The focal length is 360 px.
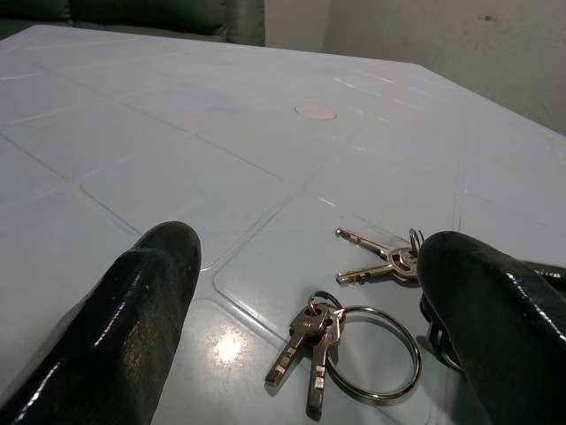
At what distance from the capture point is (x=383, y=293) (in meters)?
0.173

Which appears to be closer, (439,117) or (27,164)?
(27,164)

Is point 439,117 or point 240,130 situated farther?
point 439,117

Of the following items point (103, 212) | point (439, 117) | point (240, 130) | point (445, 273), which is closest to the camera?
point (445, 273)

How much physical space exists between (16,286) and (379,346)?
0.498 feet

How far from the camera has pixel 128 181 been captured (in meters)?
0.231

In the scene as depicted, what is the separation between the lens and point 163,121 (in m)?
0.327

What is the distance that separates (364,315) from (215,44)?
2.299 ft

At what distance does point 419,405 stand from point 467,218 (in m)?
0.156

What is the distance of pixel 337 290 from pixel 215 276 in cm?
5.8

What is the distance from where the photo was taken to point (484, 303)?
7.4 centimetres

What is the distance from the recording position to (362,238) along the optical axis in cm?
20.6

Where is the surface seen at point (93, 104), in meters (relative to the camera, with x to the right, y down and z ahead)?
(-0.187, -0.103, 0.343)

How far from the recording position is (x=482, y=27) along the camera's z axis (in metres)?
0.908

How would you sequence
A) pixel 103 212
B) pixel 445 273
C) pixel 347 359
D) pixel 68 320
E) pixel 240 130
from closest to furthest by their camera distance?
pixel 68 320 → pixel 445 273 → pixel 347 359 → pixel 103 212 → pixel 240 130

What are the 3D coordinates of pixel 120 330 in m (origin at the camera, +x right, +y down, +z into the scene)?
(-0.029, 0.020, 0.061)

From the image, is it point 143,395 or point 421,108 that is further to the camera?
point 421,108

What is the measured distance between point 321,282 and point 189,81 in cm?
37.7

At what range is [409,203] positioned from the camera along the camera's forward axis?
0.256 m

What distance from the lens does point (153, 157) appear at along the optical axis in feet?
0.865

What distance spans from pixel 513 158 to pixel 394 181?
0.569ft

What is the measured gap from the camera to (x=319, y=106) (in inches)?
17.24

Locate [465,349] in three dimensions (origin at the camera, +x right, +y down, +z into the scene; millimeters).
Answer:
(39, 30, 80)
